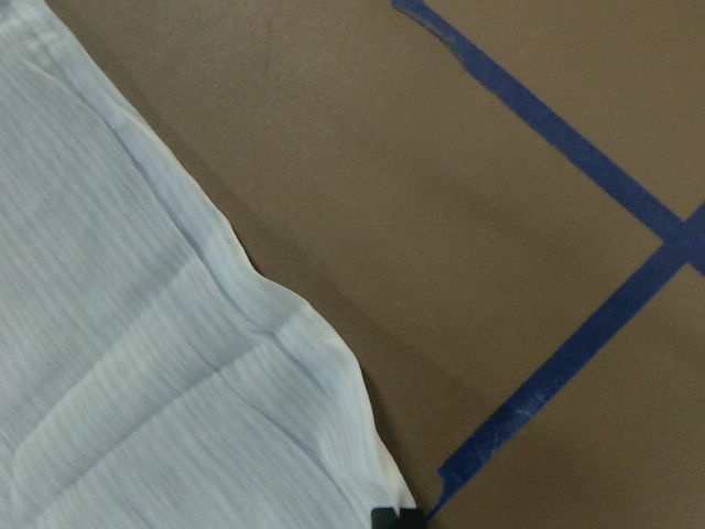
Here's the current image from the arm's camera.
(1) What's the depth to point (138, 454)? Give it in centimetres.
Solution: 19.4 cm
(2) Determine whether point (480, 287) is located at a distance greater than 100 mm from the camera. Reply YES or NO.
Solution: YES
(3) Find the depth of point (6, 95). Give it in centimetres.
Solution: 22.4 cm
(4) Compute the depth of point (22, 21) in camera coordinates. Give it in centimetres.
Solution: 22.6 cm
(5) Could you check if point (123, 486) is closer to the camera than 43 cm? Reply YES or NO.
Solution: YES
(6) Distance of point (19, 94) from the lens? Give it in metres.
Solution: 0.222 m
